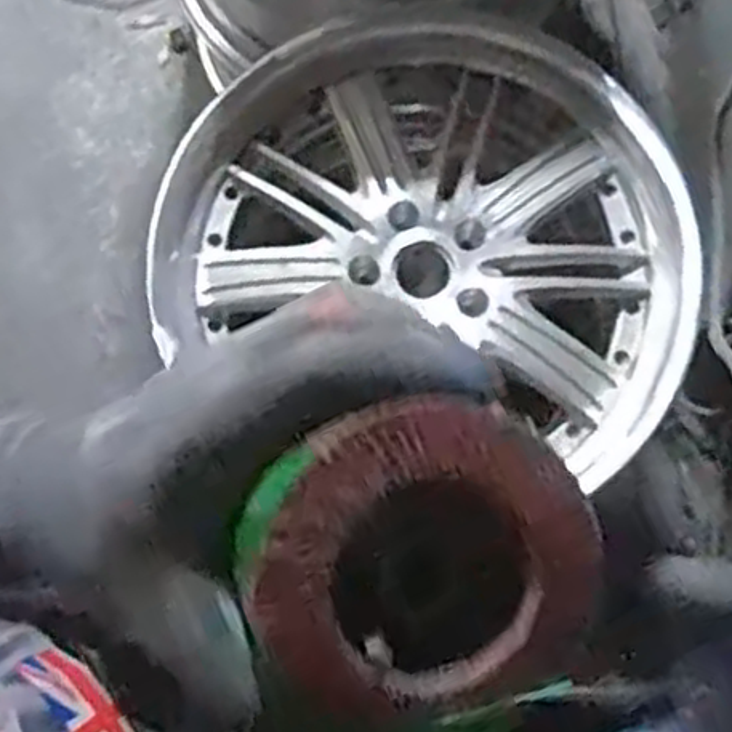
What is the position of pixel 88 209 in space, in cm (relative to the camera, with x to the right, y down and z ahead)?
(-37.7, -21.4, 142.0)

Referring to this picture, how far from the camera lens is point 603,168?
39.38 inches

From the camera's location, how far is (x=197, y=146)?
3.265ft

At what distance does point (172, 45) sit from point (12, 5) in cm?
24.0

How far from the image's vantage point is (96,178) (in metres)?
1.413

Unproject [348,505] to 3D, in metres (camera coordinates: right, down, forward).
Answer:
(-0.005, 0.037, 0.281)

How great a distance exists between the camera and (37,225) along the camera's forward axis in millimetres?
1417

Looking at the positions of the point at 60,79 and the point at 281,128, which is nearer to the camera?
the point at 281,128

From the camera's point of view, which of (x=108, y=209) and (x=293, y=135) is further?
(x=108, y=209)

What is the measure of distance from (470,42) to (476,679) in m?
0.798

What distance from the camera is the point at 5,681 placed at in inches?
12.16

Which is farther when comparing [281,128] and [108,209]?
[108,209]

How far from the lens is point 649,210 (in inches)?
39.05

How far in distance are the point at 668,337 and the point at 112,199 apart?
0.799m

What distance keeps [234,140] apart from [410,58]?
18.9cm

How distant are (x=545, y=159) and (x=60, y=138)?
0.721 m

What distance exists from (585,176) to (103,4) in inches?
30.76

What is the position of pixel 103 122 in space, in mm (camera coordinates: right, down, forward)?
(-355, -329, 1407)

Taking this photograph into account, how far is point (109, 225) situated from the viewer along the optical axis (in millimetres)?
1423

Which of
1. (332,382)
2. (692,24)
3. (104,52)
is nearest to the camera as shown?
(332,382)

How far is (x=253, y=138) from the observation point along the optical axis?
100.6 cm

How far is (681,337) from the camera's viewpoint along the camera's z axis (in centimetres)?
95.4

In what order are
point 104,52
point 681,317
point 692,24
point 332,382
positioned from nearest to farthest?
point 332,382 → point 681,317 → point 692,24 → point 104,52
